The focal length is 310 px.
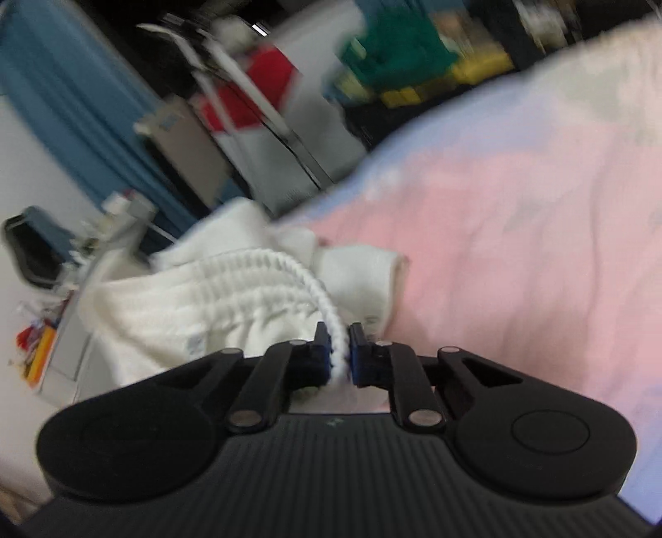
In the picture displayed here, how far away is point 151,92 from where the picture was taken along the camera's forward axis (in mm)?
1283

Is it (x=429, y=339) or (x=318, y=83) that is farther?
(x=318, y=83)

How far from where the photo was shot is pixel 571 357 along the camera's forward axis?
0.16 m

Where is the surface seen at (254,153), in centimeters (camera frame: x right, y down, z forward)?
(-38.3, -49.3, 132.4)

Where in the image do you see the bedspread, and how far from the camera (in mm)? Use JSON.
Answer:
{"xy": [516, 248], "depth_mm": 223}

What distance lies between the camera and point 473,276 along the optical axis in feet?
0.78

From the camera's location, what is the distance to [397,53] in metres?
0.88

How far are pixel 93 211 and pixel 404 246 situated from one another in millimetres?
2094

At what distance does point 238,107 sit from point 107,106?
997mm

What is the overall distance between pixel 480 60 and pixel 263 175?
107.3 centimetres

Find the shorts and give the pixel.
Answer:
(198, 306)

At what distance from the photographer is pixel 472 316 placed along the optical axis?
221 mm

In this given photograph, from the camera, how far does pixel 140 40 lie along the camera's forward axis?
3.954ft

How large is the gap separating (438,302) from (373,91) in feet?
3.18

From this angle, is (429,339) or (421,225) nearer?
(429,339)

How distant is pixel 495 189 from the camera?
25.6cm

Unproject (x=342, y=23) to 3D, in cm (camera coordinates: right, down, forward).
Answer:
(2.1, -110.4, 112.2)

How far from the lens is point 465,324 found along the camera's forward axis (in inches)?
8.72

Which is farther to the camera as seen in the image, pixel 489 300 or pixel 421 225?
pixel 421 225
